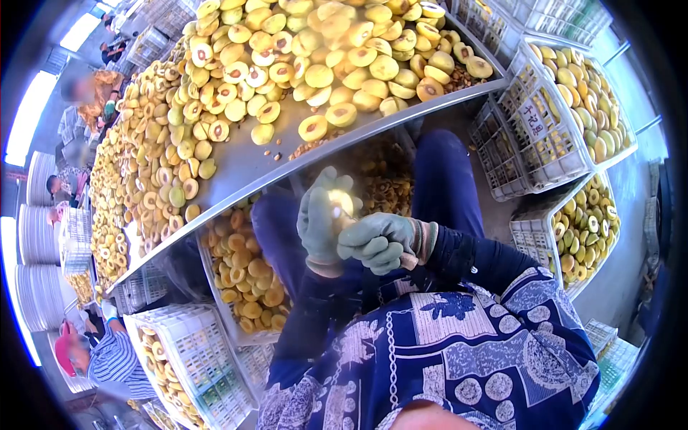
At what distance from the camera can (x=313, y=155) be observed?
42.4cm

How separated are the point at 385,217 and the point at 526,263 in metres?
0.229

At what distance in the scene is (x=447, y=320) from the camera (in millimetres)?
212

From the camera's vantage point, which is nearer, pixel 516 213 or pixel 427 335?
pixel 427 335

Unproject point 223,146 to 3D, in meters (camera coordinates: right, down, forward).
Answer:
(-0.330, -0.192, 0.555)

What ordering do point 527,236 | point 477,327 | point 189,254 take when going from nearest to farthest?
1. point 477,327
2. point 527,236
3. point 189,254

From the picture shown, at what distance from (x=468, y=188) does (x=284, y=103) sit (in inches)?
19.06

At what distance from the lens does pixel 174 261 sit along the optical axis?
2.765ft

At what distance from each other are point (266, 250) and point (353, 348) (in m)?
0.293

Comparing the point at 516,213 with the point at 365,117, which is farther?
the point at 516,213

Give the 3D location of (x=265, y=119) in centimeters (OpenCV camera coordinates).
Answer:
(-17.6, -23.0, 48.4)

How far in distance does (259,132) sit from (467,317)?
1.831 ft

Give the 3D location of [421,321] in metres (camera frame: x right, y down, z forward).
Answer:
(0.104, 0.134, 0.233)

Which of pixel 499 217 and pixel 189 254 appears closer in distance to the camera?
pixel 499 217

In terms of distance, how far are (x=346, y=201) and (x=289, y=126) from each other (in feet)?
0.966

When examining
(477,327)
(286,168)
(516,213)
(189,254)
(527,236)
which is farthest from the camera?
(189,254)

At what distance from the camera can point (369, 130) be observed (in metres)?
0.401

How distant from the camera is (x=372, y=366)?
193 mm

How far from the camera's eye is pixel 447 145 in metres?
0.368

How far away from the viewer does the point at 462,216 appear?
35.8 cm

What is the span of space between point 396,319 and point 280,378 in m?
0.185

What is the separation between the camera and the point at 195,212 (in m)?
0.526

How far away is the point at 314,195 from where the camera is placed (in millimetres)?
310
